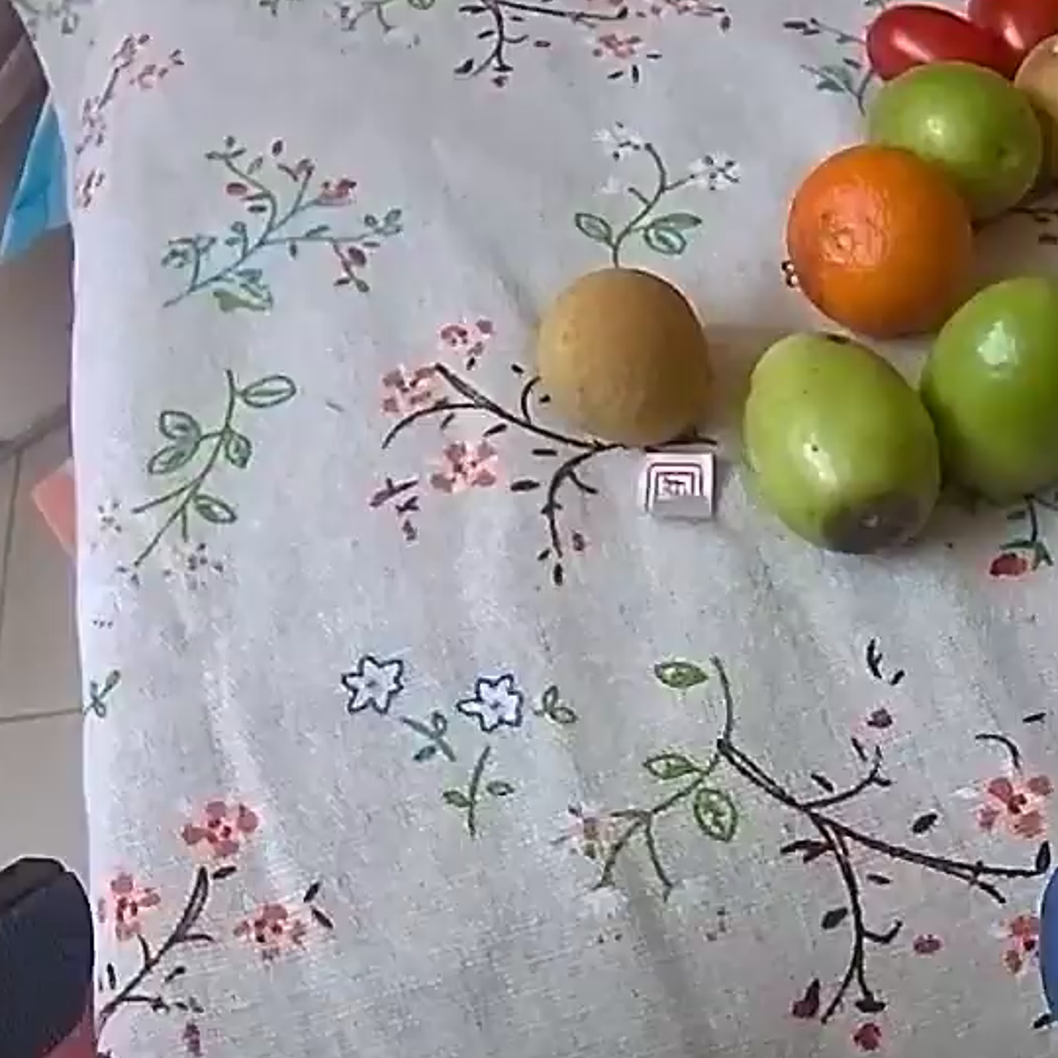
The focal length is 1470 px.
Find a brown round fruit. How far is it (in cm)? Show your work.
Location: (618, 343)
Edge pixels: (535, 357), (710, 357)
Apparent size = 710 - 535 = 175 px
Physical size ≈ 2.8 cm
Depth = focal length × physical size / apparent size = 1470 × 2.8 / 175 = 23.5 cm
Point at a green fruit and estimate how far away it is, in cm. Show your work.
Location: (835, 432)
Edge pixels: (841, 339), (841, 549)
Apparent size = 549 - 339 = 210 px
Physical size ≈ 3.1 cm
Depth = focal length × physical size / apparent size = 1470 × 3.1 / 210 = 21.7 cm
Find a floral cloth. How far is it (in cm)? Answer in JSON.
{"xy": [563, 874], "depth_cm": 19.8}
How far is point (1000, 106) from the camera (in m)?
0.242
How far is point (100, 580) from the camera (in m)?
0.237
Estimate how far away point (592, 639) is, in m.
0.218
